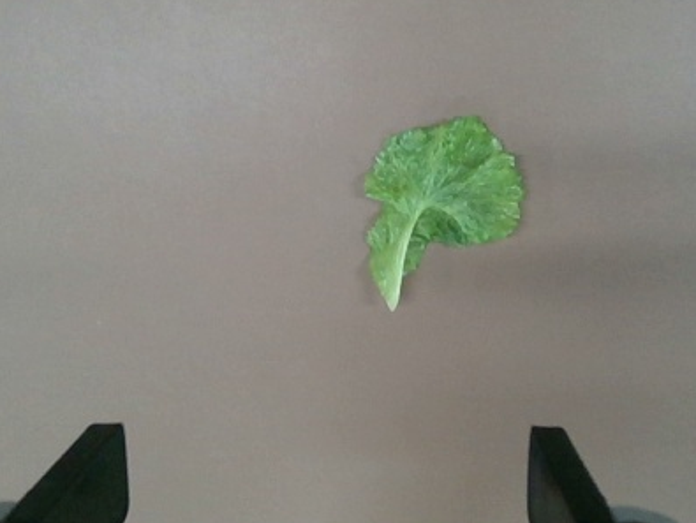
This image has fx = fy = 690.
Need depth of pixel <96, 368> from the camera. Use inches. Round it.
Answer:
25 in
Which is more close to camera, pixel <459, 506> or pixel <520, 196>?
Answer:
pixel <520, 196>
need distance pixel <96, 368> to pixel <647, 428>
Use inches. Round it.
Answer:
20 in
